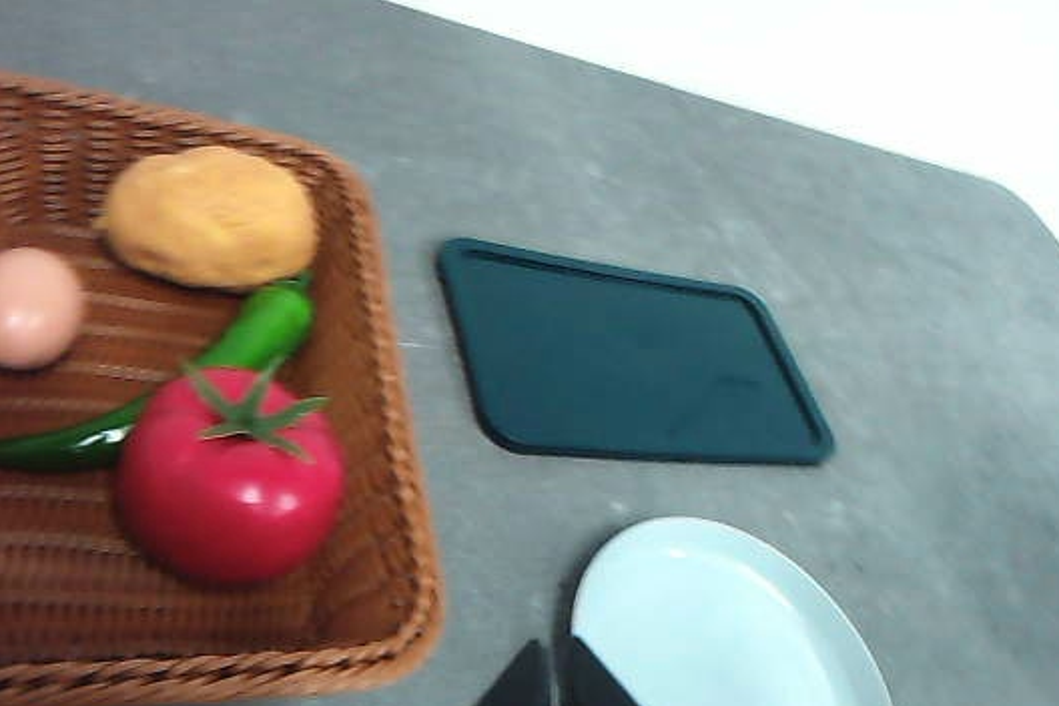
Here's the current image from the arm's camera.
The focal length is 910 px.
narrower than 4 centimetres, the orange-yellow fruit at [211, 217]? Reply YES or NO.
NO
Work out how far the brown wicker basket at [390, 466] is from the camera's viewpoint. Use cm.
37.6
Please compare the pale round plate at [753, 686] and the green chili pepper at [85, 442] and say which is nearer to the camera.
green chili pepper
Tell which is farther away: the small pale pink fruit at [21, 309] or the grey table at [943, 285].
grey table
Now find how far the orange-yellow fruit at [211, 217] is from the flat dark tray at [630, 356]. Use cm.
27.7
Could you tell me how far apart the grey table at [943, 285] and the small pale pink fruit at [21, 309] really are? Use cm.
79.5
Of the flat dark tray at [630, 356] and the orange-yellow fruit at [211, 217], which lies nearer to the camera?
orange-yellow fruit
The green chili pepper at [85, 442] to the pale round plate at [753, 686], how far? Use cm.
33.0
